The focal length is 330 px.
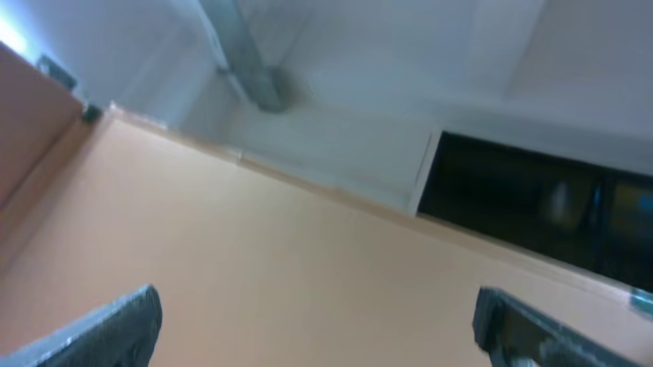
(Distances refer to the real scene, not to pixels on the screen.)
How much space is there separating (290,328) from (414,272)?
1.013 feet

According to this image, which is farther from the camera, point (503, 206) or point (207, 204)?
point (503, 206)

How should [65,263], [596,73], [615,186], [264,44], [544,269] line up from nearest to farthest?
[544,269], [65,263], [596,73], [615,186], [264,44]

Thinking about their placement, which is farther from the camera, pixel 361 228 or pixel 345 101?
pixel 345 101

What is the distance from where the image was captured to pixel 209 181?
0.934 m

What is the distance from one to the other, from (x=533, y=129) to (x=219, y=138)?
2498mm

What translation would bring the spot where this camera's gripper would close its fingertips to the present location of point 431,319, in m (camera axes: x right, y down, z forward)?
(0.232, 0.261, 0.616)

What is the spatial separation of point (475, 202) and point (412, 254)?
5.303 ft

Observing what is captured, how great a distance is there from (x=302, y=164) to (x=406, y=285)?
2.082 metres

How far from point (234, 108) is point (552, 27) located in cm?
252.0

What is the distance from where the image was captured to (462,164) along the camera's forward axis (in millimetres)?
2308

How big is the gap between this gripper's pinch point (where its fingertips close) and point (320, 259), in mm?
721

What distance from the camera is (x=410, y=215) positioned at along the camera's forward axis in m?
0.831

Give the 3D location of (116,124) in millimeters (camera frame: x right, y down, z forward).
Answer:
(-667, -186, 1061)

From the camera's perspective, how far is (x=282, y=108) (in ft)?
9.877

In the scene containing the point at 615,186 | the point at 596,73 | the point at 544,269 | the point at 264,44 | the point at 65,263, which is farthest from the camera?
the point at 264,44

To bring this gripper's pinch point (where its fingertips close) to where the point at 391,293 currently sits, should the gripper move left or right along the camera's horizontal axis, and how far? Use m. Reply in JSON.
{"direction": "right", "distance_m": 0.153}

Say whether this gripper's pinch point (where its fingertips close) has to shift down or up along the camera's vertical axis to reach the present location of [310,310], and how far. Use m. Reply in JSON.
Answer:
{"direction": "down", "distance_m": 0.255}

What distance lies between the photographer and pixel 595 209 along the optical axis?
2.036 m

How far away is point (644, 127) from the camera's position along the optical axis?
5.649ft

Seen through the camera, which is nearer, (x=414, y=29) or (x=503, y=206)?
(x=414, y=29)

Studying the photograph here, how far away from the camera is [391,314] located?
2.377ft

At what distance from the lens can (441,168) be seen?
7.641 feet

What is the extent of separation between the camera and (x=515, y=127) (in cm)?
211.3

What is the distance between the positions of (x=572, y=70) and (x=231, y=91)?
2.573 m

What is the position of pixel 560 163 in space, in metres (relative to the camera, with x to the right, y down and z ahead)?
(1.578, -0.124, 2.184)

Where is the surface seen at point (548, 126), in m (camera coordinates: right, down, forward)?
(1.363, -0.336, 1.990)
